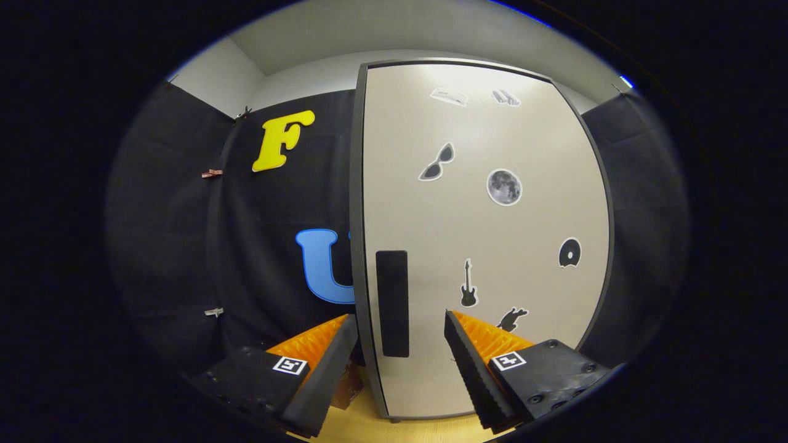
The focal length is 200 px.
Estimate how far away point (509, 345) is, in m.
0.09
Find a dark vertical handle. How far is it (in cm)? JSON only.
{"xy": [393, 303], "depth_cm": 20.5}
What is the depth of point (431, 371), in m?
0.20
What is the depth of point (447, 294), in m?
0.20
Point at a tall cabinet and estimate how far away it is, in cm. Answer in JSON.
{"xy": [486, 234], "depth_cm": 20.2}
